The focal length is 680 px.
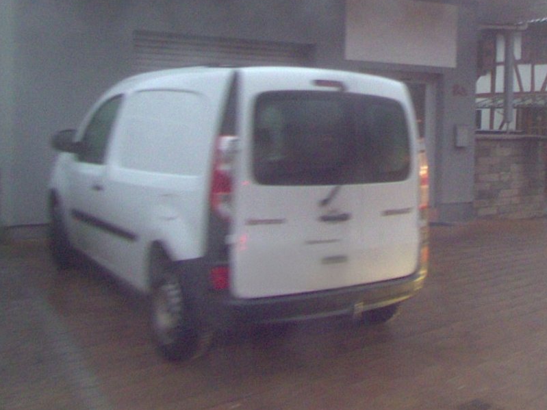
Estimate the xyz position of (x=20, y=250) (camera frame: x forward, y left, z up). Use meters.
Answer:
(7.34, 2.53, -0.42)

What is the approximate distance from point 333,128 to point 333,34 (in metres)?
5.22

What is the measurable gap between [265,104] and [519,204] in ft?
26.9

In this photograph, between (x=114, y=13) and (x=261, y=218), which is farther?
(x=114, y=13)

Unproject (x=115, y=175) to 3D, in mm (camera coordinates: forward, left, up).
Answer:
(5123, 1131, 216)

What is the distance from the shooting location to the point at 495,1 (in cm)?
1020

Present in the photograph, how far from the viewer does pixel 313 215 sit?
160 inches

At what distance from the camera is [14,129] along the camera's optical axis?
7748mm

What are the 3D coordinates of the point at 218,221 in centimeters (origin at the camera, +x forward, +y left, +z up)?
(396, 30, -9)

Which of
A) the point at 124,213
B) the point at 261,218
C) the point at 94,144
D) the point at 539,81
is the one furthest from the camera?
the point at 539,81

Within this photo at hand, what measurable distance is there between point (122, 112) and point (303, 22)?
4311 millimetres

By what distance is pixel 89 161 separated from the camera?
5776mm

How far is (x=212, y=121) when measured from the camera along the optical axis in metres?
3.97

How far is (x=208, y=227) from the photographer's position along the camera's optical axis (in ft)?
12.8

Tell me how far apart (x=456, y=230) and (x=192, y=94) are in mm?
5653

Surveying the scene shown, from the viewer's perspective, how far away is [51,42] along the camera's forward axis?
7.77m

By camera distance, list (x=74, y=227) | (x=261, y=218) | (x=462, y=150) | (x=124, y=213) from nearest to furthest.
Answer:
(x=261, y=218) → (x=124, y=213) → (x=74, y=227) → (x=462, y=150)

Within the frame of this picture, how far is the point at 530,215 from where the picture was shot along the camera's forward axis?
36.6 feet

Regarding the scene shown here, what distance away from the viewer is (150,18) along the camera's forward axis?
814 centimetres

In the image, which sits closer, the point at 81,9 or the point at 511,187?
the point at 81,9

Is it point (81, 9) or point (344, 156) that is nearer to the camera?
point (344, 156)

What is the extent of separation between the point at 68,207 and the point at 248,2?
12.0 feet

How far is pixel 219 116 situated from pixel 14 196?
4.64m
